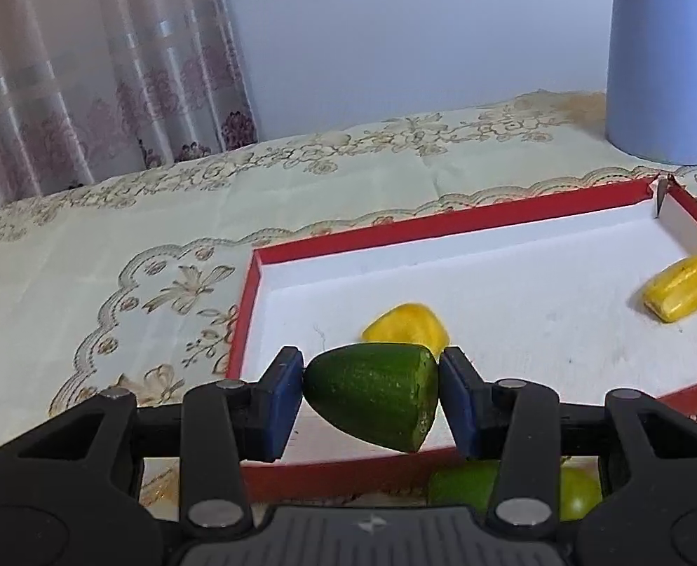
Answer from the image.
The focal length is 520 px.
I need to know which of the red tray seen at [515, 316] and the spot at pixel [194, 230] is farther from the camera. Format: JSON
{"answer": "spot at pixel [194, 230]"}
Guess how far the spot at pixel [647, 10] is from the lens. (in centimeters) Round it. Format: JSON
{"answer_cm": 39}
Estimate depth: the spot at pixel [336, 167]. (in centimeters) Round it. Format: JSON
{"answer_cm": 55}
